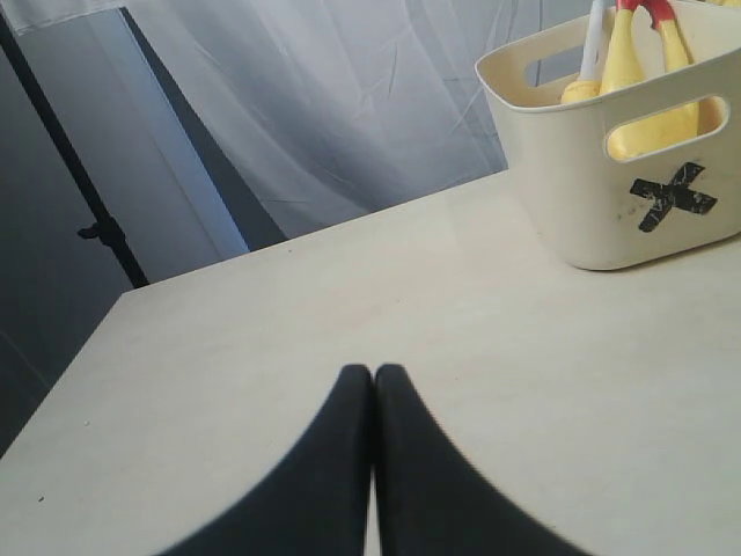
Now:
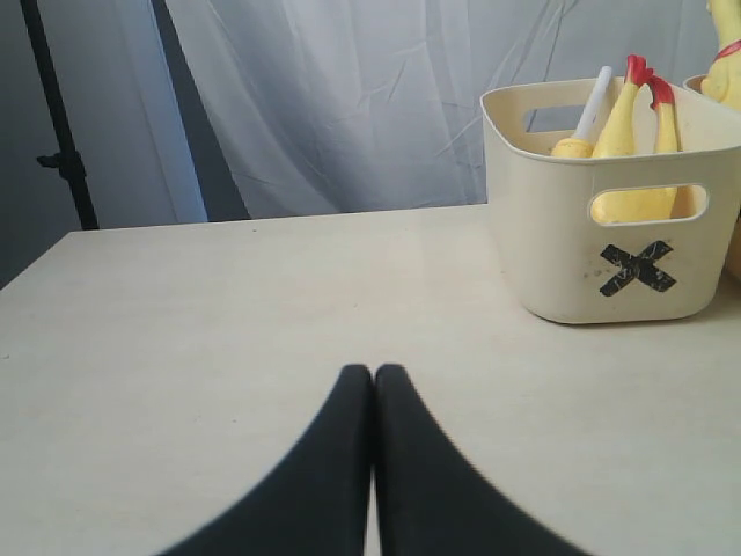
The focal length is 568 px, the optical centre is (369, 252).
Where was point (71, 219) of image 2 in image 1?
[122, 282]
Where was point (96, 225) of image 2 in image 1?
[146, 281]
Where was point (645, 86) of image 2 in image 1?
[640, 8]
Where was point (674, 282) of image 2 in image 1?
[715, 200]
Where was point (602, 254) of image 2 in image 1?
[631, 190]
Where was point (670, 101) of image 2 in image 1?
[671, 16]
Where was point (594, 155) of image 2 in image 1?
[601, 92]
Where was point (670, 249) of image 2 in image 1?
[702, 168]
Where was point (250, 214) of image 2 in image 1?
[287, 236]
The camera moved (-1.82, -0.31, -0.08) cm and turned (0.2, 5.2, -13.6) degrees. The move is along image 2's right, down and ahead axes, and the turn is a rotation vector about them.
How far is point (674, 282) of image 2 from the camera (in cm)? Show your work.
Match in image 1: (715, 200)
Lens distortion: small
With the camera's turn undone = (715, 200) rotated by (-0.2, -5.2, 13.6) degrees = (650, 277)
Shift in x = 650 - 674 = -24 px
Pixels from centre = 650 - 369 = 281 px
Depth = (focal length * move right - pixels from centre * move ahead) / shift = (568 * (-1.82) - 281 * (-0.08)) / (-24) = (-1033.76 - (-22.48)) / (-24) = -1011.28 / (-24) = 42.1 cm
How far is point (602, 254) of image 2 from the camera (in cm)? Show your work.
Match in image 1: (631, 190)
Lens distortion: small
With the camera's turn undone = (631, 190) rotated by (-0.2, -5.2, 13.6) degrees = (578, 249)
Shift in x = 578 - 602 = -24 px
Pixels from centre = 578 - 369 = 209 px
Depth = (focal length * move right - pixels from centre * move ahead) / shift = (568 * (-1.82) - 209 * (-0.08)) / (-24) = (-1033.76 - (-16.72)) / (-24) = -1017.04 / (-24) = 42.4 cm
